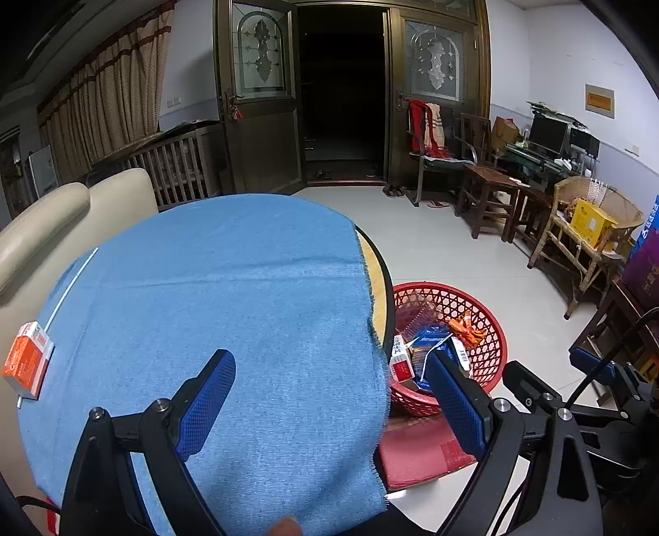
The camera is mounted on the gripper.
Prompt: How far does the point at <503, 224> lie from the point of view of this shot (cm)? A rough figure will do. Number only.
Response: 186

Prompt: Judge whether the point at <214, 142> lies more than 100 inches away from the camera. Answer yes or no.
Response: No

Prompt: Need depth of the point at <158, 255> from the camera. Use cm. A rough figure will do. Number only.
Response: 48

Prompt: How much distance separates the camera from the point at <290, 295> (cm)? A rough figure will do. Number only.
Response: 37

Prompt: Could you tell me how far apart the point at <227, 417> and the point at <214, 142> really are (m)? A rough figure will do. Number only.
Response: 2.25

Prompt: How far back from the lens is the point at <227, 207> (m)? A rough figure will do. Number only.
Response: 0.66

